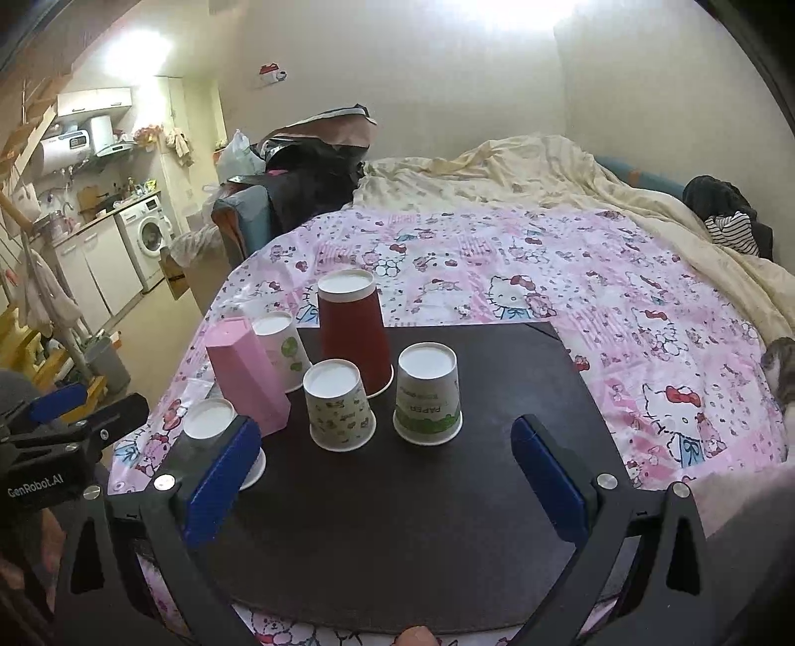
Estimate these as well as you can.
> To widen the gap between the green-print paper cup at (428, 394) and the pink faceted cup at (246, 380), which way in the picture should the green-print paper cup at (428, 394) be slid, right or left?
Right.
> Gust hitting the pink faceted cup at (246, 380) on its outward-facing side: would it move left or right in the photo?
Right.
